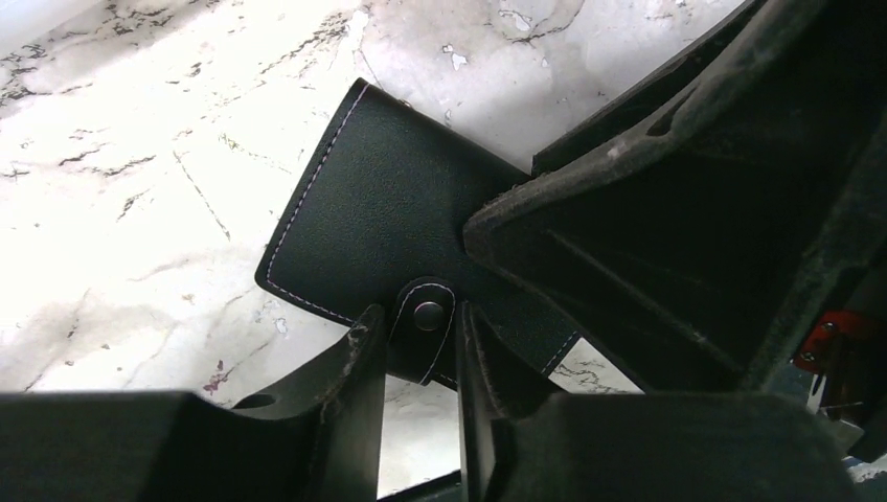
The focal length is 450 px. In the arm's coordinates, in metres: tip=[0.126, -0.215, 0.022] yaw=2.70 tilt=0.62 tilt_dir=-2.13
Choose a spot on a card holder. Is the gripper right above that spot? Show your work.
Card holder: at (388, 208)
Where the gripper would land: (425, 313)
Error right in the image ≈ -0.011 m
Error up in the image ≈ 0.035 m
Image right, in the arm's axes = (cos(yaw), sin(yaw)) = (cos(2.70), sin(2.70)) = (-0.904, 0.427)
Image up, in the arm's axes = (-sin(yaw), cos(yaw)) = (-0.427, -0.904)
Move = error right × image right + error up × image up = -0.011 × (-0.904, 0.427) + 0.035 × (-0.427, -0.904) = (-0.005, -0.036) m
New position = tip + move = (0.126, -0.215) + (-0.005, -0.036) = (0.121, -0.251) m
Distance to move = √((-0.005)² + (-0.036)²) = 0.036 m
Lined up (within 0.02 m)? 0.036 ≥ 0.02, so no
